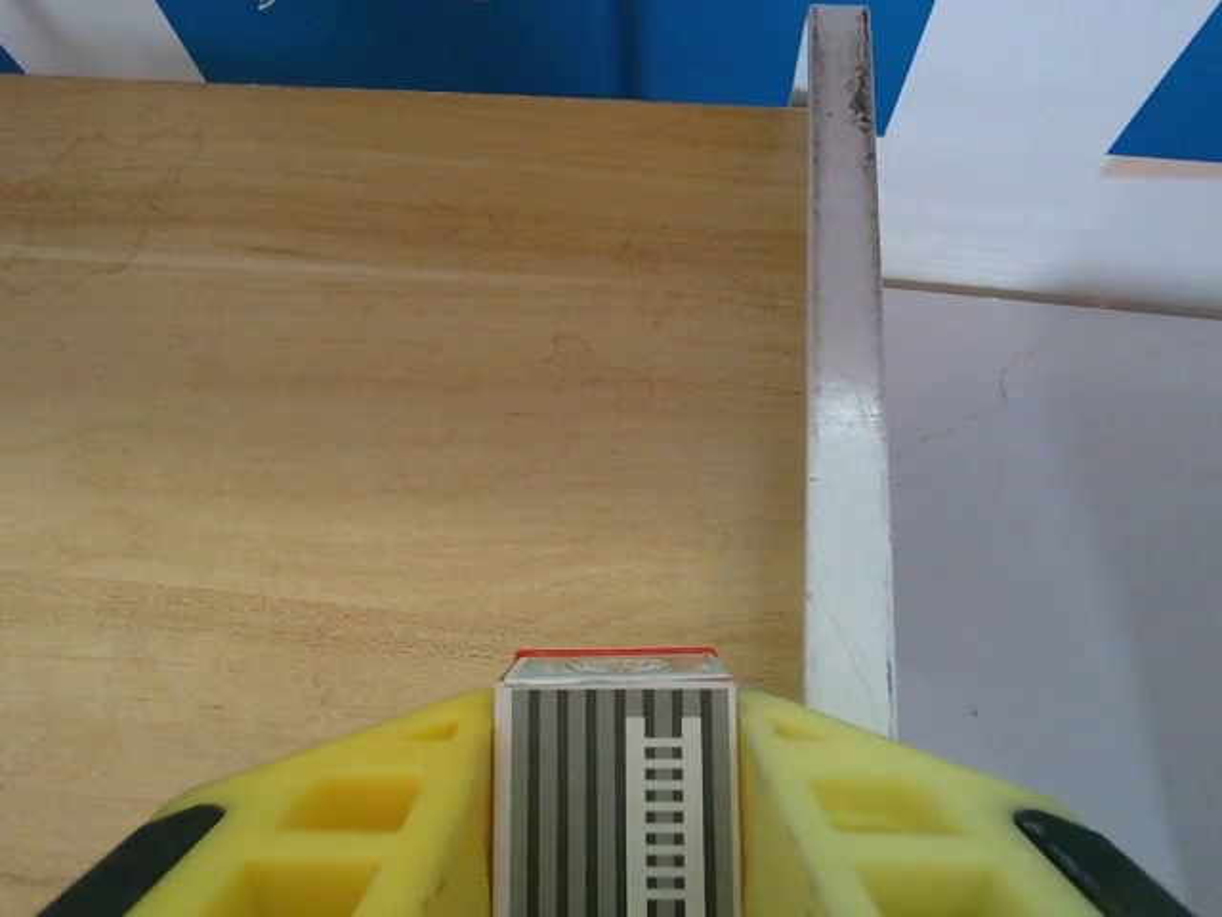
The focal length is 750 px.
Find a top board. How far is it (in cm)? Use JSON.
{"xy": [382, 383], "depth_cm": 14.6}
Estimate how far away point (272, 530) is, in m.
0.135
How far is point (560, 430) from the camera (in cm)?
14.1
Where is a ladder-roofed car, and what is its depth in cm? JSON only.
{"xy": [615, 795], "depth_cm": 7.7}
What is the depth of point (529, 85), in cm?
43.5
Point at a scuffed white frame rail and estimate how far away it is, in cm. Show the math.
Position in the image: (846, 383)
Opposite edges: (807, 372), (881, 371)
Span in pixels = sqrt((881 - 807)^2 + (372 - 371)^2) = 74 px
Physical span ≈ 1.1 cm
Depth = focal length * physical span / span in pixels = 750 * 1.1 / 74 = 11.1 cm
